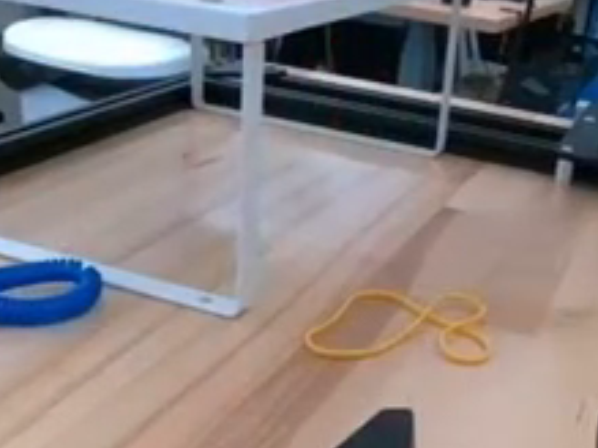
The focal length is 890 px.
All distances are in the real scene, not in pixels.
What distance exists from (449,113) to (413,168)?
0.198 ft

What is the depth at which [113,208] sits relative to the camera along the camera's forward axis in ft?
1.753

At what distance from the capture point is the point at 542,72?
2248mm

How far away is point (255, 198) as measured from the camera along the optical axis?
0.399 meters

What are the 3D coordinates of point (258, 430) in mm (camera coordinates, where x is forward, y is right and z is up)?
(331, -15, -77)

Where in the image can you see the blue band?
(34, 293)

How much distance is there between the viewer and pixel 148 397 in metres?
0.351

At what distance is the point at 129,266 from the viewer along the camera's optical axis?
1.520 ft

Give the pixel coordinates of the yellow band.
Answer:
(400, 323)

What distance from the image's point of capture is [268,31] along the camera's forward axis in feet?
1.242

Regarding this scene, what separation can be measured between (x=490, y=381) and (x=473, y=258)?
0.449 ft

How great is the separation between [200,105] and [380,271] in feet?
1.073

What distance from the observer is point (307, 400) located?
13.90 inches

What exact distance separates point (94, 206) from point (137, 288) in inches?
4.64

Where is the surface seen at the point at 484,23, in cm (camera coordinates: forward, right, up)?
(178.5, 37.7, 40.3)

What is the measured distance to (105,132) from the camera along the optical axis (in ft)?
2.169
